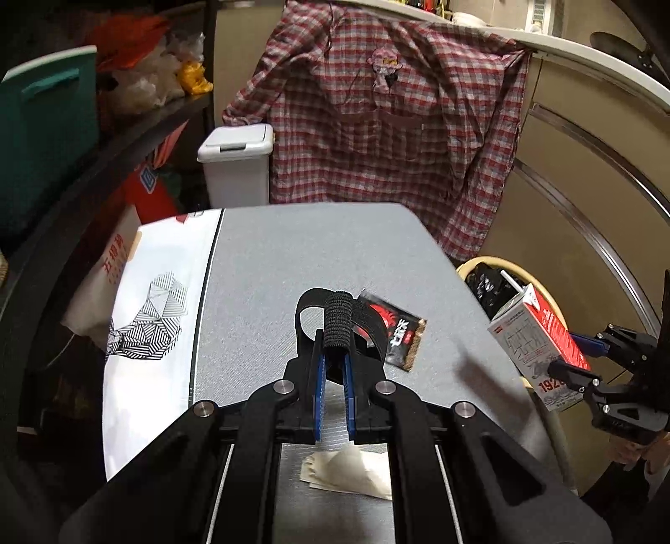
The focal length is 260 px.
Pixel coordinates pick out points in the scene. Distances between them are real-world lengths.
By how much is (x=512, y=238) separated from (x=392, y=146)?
468mm

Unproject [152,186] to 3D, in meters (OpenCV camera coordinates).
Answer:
(-0.391, -0.185, 0.426)

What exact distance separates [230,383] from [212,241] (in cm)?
21.1

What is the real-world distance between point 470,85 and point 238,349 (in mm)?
741

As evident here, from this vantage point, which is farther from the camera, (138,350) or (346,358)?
(138,350)

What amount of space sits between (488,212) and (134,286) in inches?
31.95

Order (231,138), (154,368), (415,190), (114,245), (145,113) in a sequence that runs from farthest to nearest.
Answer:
(415,190) > (231,138) > (145,113) > (114,245) > (154,368)

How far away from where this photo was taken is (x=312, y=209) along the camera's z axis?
0.424 metres

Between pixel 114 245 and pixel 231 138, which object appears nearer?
pixel 114 245

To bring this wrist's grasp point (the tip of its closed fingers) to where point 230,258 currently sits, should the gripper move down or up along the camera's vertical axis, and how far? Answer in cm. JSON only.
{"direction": "up", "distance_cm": 5.4}

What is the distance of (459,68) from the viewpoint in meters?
0.446

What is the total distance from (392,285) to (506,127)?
582 mm

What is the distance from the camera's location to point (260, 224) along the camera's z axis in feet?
1.246

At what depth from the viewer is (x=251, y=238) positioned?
0.356m

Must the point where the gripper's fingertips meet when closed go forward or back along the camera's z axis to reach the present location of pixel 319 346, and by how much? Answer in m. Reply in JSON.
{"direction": "back", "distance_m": 0.031}

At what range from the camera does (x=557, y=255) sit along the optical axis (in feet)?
1.416

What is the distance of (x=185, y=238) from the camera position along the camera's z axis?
0.331 m

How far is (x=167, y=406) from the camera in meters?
0.179

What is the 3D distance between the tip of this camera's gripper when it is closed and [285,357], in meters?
0.132

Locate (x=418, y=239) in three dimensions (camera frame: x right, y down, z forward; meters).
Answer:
(0.138, -0.055, 0.408)

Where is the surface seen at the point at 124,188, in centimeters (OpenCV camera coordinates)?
(-38.6, -15.4, 33.6)

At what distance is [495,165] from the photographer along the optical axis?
22.21 inches

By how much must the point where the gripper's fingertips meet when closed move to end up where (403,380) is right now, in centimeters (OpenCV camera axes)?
(6.9, 7.5, 10.9)

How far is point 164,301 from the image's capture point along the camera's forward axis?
0.258 meters

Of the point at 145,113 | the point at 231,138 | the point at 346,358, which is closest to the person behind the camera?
the point at 346,358

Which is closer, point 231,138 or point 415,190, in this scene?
point 231,138

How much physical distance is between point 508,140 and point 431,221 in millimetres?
411
